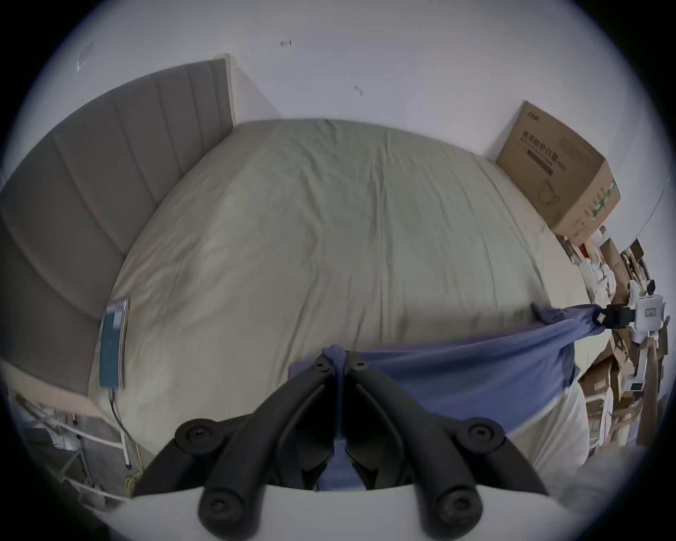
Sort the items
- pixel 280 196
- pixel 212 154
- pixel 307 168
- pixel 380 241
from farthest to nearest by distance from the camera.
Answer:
pixel 212 154
pixel 307 168
pixel 280 196
pixel 380 241

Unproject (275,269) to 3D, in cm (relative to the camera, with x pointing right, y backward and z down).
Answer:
(-9.6, -29.8, -0.2)

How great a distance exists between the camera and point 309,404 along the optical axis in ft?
0.217

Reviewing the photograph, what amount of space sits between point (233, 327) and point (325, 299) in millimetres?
135

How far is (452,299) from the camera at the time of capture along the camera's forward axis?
0.302 m

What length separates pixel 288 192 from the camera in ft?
1.329

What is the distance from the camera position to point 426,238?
37.1cm

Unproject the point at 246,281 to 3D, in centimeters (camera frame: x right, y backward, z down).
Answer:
(-13.9, -28.2, 1.6)

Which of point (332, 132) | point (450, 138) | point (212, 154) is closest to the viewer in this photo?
point (212, 154)

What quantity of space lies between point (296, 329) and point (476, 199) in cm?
63.6

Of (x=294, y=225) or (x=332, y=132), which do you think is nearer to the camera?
(x=294, y=225)

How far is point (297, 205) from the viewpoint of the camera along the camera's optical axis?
383mm

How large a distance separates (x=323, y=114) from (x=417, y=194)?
69.1cm

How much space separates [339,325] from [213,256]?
24.0 centimetres

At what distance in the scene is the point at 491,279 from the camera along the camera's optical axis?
33.8cm

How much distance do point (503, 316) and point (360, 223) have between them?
339mm

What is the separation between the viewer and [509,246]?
0.412 metres

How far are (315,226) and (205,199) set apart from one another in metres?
0.284

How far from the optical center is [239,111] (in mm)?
691

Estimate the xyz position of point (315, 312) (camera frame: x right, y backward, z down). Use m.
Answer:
(-0.031, -0.268, 0.056)

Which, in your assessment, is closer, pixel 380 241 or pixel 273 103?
pixel 380 241

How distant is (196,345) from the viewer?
21.9 cm

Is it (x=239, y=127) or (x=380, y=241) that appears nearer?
(x=380, y=241)
